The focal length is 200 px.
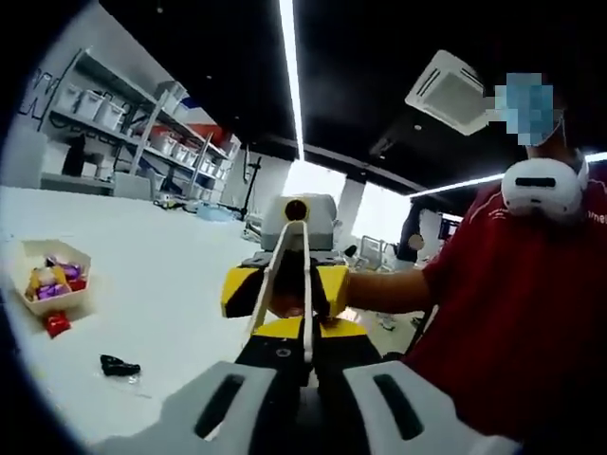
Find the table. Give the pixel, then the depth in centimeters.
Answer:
(161, 274), 34.8 centimeters

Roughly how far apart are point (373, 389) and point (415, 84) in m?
2.22

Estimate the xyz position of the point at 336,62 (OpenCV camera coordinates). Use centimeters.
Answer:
(36.2, -209.2, 186.7)

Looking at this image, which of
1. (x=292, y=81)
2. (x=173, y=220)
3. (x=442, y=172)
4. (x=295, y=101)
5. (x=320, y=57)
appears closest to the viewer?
(x=173, y=220)

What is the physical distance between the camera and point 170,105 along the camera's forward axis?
190.4 cm

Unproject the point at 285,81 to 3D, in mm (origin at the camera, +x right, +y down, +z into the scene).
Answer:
(-338, -2285, 2522)

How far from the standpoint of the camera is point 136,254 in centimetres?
36.4

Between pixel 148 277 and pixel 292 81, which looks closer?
pixel 148 277

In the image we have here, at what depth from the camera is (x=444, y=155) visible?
310.4 centimetres

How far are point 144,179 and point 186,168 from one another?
2.13 meters

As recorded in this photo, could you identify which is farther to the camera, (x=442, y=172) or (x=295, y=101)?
(x=442, y=172)

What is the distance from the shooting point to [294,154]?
548.2 cm

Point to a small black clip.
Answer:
(119,365)

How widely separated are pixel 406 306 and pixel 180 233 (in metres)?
0.82

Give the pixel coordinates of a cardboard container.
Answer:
(83,263)

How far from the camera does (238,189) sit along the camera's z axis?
199.62 inches

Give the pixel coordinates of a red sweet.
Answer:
(57, 324)

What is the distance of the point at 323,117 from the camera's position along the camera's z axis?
3.40 meters

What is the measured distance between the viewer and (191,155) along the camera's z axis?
9.659 feet

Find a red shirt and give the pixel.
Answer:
(531, 313)

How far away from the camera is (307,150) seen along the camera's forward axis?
5.01m

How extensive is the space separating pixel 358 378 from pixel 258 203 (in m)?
5.62
